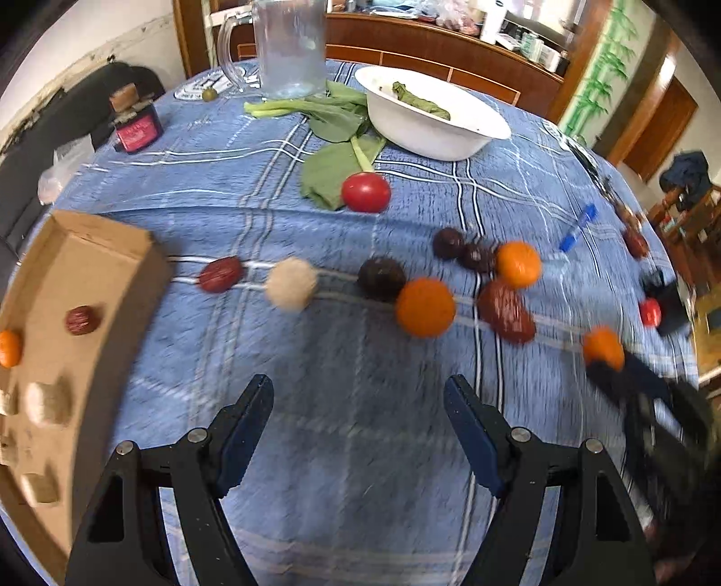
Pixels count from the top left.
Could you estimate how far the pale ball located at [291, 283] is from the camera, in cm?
14.1
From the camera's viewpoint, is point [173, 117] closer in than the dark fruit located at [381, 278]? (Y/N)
N.
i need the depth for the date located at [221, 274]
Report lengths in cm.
14.6
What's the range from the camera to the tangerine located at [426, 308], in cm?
13.4
